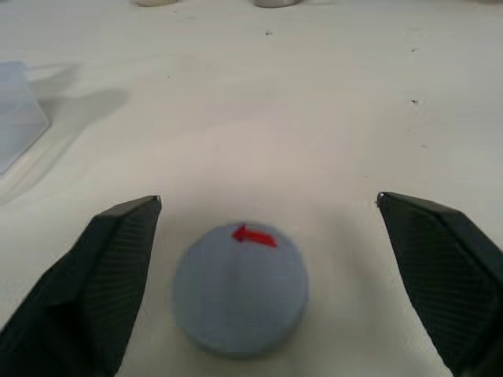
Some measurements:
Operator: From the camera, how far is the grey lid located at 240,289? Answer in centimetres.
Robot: About 9.8 centimetres from the camera.
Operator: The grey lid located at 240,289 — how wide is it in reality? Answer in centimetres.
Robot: Just about 4.5 centimetres.
